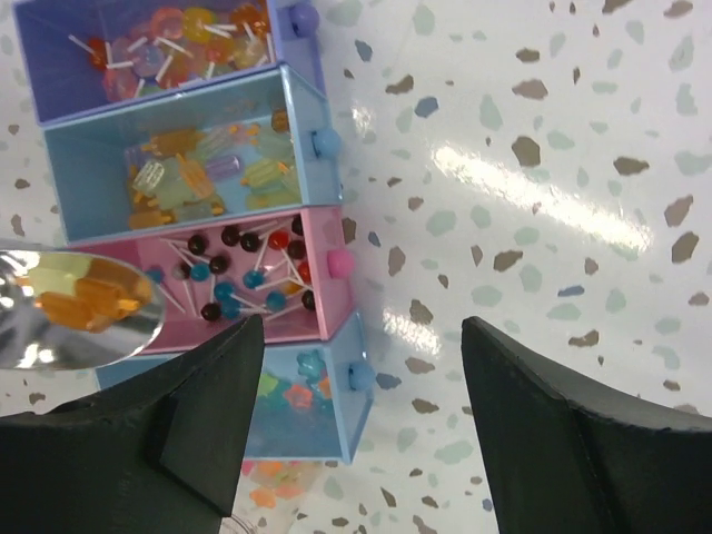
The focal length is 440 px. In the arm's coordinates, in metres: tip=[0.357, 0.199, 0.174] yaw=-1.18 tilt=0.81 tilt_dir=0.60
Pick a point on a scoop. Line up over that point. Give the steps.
Scoop: at (38, 280)
Going straight down, the gripper lands at: (411, 279)
Gap right in the image ≈ -0.152 m
Gap up in the image ≈ 0.010 m
Image right, in the arm's axes = (cos(yaw), sin(yaw)) = (cos(-1.18), sin(-1.18)) = (0.381, -0.925)
Image up, in the arm's axes = (-sin(yaw), cos(yaw)) = (0.925, 0.381)
Move = gap right · image right + gap up · image up = -0.152 · (0.381, -0.925) + 0.010 · (0.925, 0.381) = (-0.049, 0.144) m
Target = tip + move = (0.357, 0.199) + (-0.049, 0.144) = (0.308, 0.343) m
Length of the move = √((-0.049)² + 0.144²) = 0.152 m
Lined up already (within 0.02 m)? 0.152 ≥ 0.02, so no
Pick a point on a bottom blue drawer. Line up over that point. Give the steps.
Bottom blue drawer: at (315, 394)
Going straight down, the gripper lands at: (411, 279)
Gap right in the image ≈ -0.069 m
Gap up in the image ≈ -0.086 m
Image right, in the arm's axes = (cos(yaw), sin(yaw)) = (cos(-1.18), sin(-1.18)) = (0.381, -0.925)
Image up, in the arm's axes = (-sin(yaw), cos(yaw)) = (0.925, 0.381)
Move = gap right · image right + gap up · image up = -0.069 · (0.381, -0.925) + (-0.086) · (0.925, 0.381) = (-0.106, 0.031) m
Target = tip + move = (0.357, 0.199) + (-0.106, 0.031) = (0.251, 0.230) m
Length of the move = √((-0.106)² + 0.031²) = 0.110 m
Lined up already (within 0.02 m)? 0.110 ≥ 0.02, so no
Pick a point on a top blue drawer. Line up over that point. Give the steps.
Top blue drawer: at (68, 83)
Going straight down, the gripper lands at: (411, 279)
Gap right in the image ≈ -0.224 m
Gap up in the image ≈ 0.130 m
Image right, in the arm's axes = (cos(yaw), sin(yaw)) = (cos(-1.18), sin(-1.18)) = (0.381, -0.925)
Image up, in the arm's axes = (-sin(yaw), cos(yaw)) = (0.925, 0.381)
Move = gap right · image right + gap up · image up = -0.224 · (0.381, -0.925) + 0.130 · (0.925, 0.381) = (0.035, 0.257) m
Target = tip + move = (0.357, 0.199) + (0.035, 0.257) = (0.392, 0.456) m
Length of the move = √(0.035² + 0.257²) = 0.259 m
Lined up already (within 0.02 m)? 0.259 ≥ 0.02, so no
